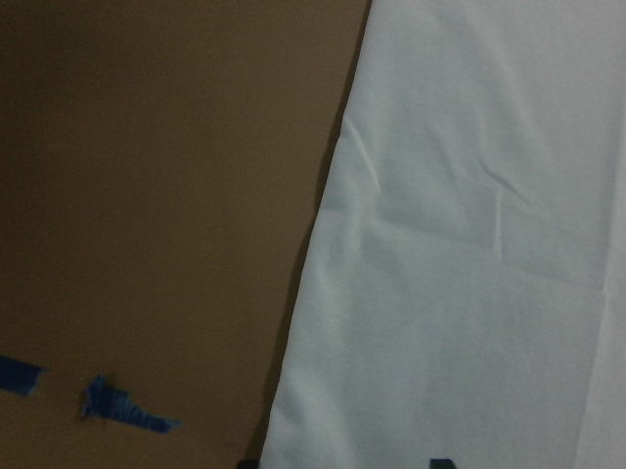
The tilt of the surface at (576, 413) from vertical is 89 degrees.
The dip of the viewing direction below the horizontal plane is 74 degrees.
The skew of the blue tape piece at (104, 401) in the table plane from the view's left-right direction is 33 degrees.
